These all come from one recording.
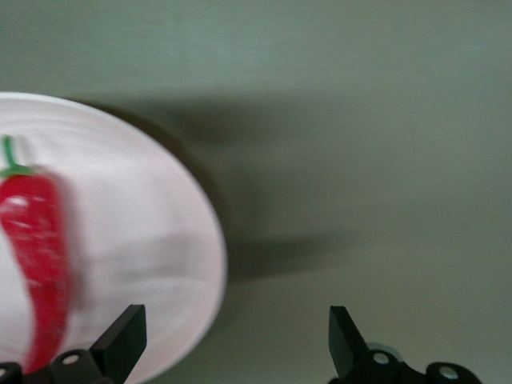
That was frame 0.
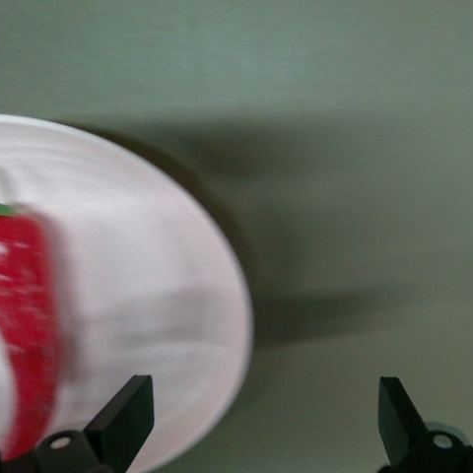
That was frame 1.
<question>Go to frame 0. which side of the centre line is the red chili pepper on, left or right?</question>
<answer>left</answer>
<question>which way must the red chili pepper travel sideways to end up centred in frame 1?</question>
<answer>right</answer>
